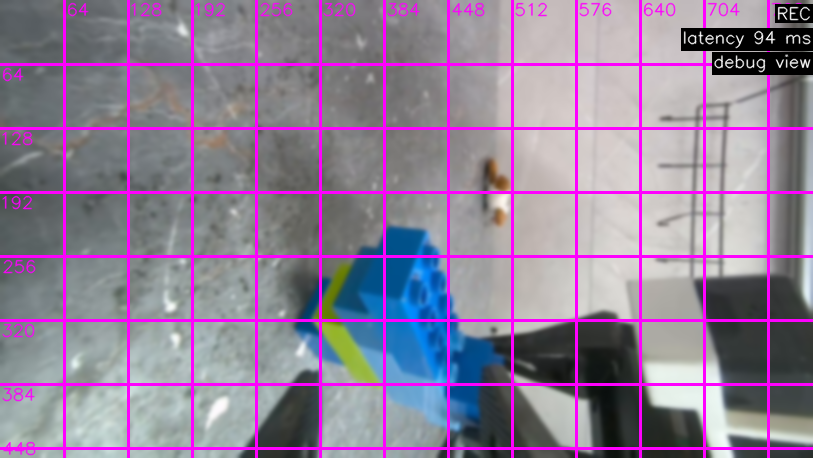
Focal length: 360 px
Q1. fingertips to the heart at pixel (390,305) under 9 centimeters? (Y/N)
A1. Y

